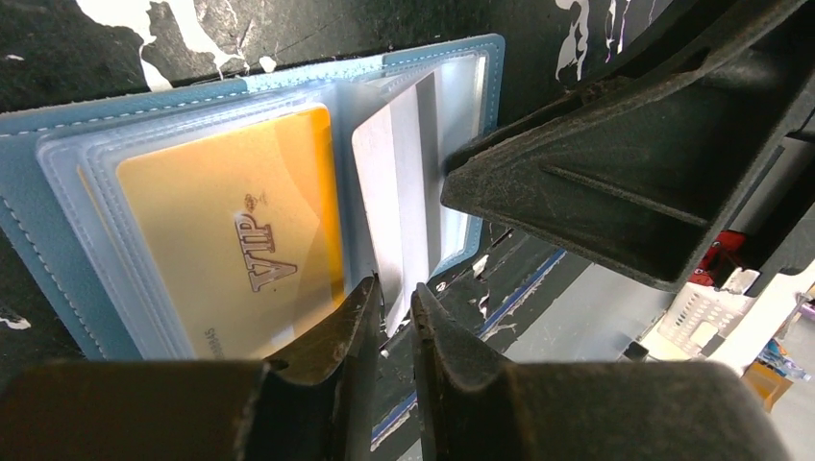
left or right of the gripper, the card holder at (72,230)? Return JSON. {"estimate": "left"}
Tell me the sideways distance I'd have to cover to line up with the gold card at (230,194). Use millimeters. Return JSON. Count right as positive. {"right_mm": -41}
